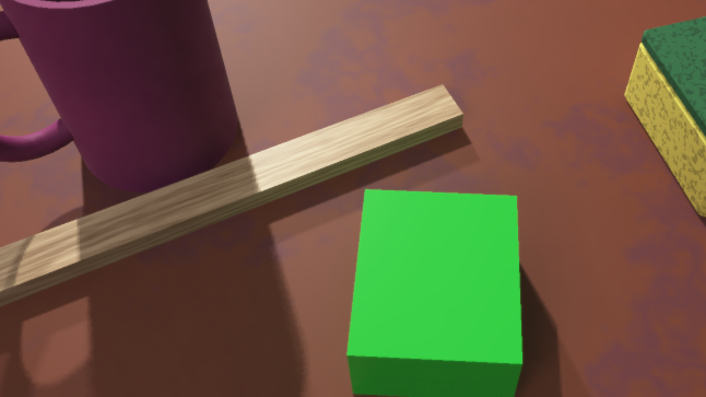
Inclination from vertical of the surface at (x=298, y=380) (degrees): 90
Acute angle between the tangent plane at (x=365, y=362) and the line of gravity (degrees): 0
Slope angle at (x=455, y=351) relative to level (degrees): 0
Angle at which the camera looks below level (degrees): 56
